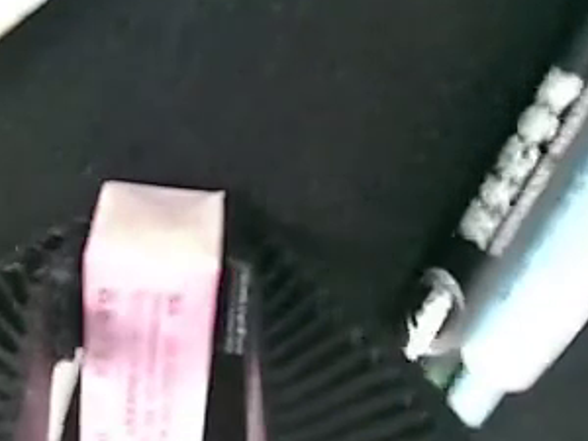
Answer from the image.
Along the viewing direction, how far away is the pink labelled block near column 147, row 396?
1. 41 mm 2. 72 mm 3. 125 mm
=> 3
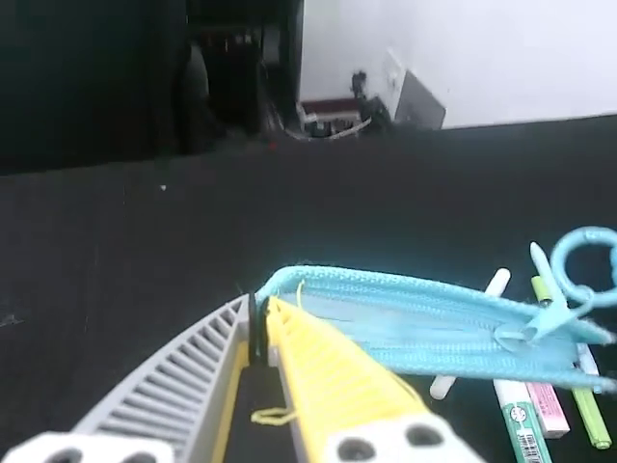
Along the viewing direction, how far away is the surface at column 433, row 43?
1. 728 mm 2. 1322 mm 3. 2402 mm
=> 2
